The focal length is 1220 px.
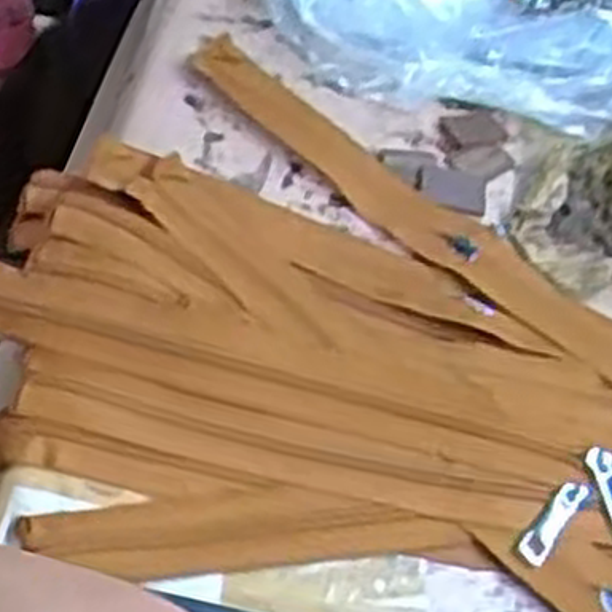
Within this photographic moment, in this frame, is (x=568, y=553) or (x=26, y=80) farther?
(x=26, y=80)

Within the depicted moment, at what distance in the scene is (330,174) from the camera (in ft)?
1.754

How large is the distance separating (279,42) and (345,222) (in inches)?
4.28

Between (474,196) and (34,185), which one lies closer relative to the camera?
(34,185)

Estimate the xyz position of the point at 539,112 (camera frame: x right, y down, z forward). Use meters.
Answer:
(0.110, -0.092, 0.587)

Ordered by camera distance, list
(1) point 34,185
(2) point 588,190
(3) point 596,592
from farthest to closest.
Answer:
(2) point 588,190 > (1) point 34,185 > (3) point 596,592

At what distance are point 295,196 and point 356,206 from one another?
0.027 m

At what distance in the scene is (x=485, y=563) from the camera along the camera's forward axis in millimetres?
451

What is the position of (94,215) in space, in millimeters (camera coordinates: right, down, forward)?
(-84, -36, 477)

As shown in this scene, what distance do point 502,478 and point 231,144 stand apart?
0.184 metres

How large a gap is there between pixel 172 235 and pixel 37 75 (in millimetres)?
254

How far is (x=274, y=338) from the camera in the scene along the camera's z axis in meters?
0.463

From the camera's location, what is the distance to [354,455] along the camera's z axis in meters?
0.455

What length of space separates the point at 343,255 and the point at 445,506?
115mm

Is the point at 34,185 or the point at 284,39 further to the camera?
the point at 284,39

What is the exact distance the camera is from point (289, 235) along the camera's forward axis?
508 millimetres

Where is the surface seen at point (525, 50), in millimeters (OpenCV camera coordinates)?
(101, -119, 575)

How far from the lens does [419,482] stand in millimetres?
456

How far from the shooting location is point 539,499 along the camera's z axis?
1.507 ft

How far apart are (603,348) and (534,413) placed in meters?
0.056

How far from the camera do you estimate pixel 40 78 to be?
69.1 centimetres

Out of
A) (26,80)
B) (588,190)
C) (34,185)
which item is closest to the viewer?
(34,185)

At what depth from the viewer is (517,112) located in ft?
1.917
